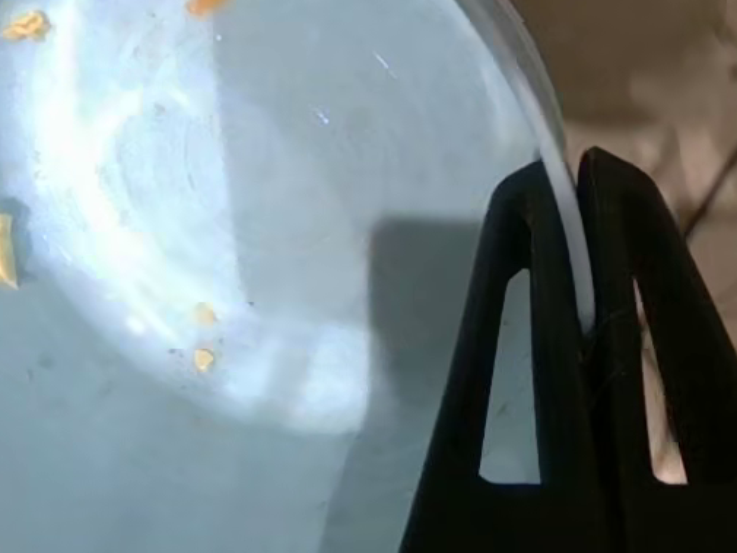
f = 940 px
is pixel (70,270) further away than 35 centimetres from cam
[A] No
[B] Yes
A
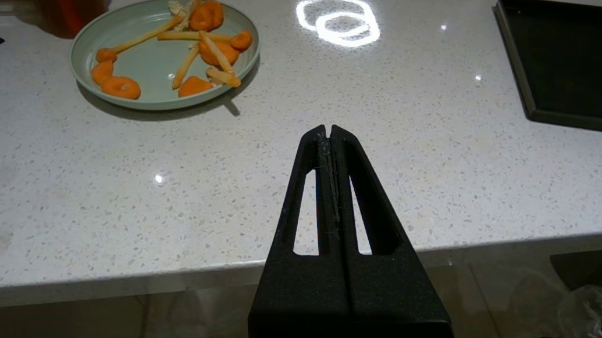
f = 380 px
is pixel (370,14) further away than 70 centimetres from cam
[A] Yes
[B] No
B
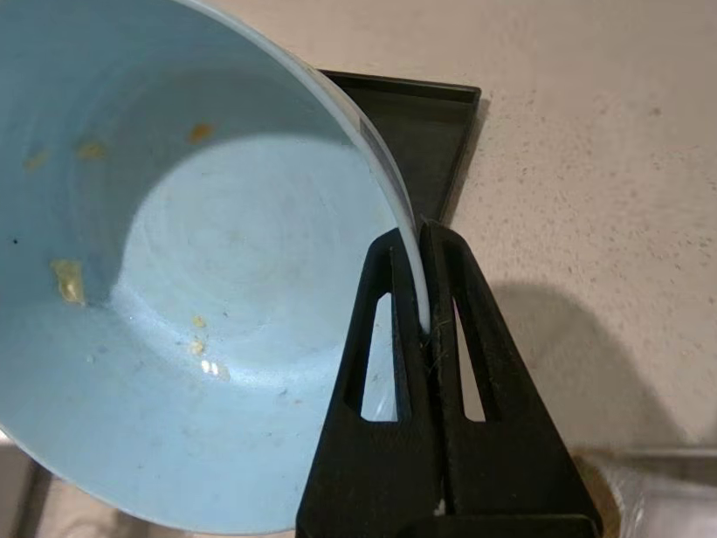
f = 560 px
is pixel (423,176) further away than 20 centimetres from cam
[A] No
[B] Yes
B
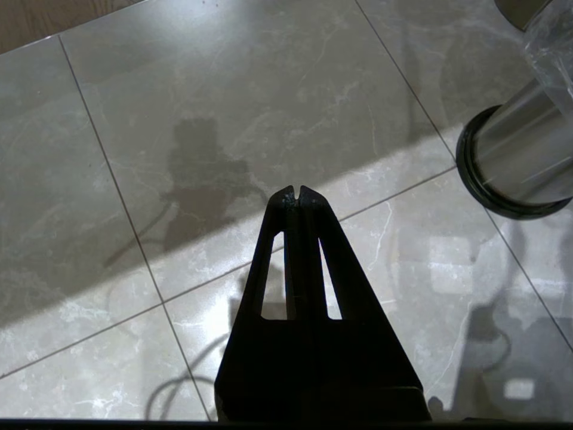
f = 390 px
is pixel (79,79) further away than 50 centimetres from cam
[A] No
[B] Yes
B
